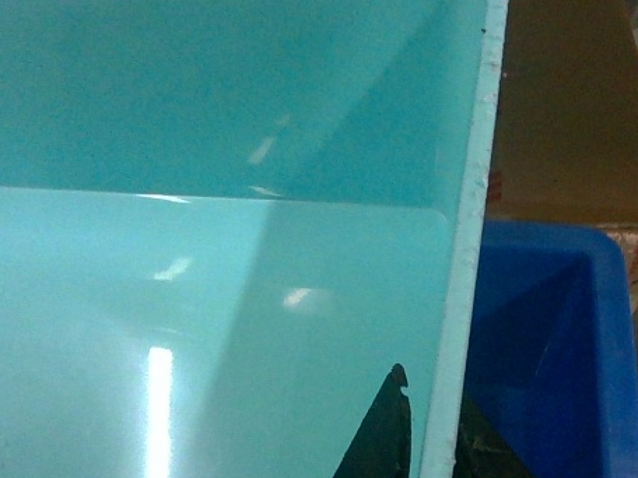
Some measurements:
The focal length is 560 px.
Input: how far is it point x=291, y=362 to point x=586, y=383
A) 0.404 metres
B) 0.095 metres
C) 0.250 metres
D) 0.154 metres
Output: D) 0.154 metres
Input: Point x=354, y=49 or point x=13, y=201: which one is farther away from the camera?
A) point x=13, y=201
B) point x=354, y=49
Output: A) point x=13, y=201
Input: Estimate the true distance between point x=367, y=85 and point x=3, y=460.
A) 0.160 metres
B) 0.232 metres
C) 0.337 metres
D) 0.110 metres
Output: A) 0.160 metres
